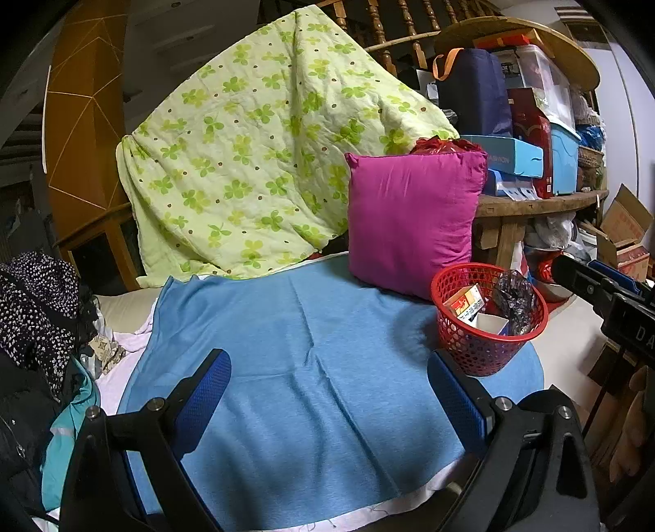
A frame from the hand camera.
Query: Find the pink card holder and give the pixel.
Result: can't see any pink card holder
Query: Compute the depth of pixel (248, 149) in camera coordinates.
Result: 1006 millimetres
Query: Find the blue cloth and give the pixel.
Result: (286, 348)
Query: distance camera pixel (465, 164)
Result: 422 millimetres
